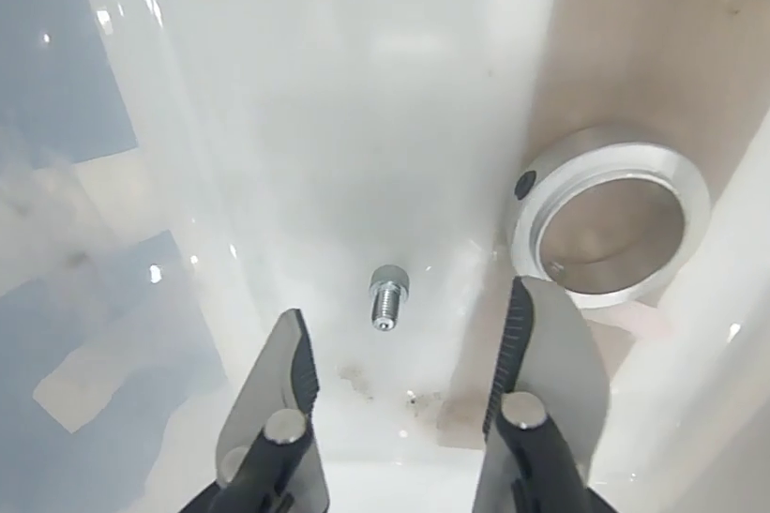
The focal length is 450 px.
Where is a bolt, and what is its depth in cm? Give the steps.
Position in the image: (385, 292)
Edges: (378, 330), (395, 265)
Span in the image = √((395 - 378)² + (330 - 265)²) = 67 px
Actual span ≈ 2.2 cm
Depth = focal length × actual span / span in the image = 450 × 2.2 / 67 = 14.8 cm
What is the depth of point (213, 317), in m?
0.16
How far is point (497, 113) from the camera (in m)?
0.11
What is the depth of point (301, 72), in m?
0.10
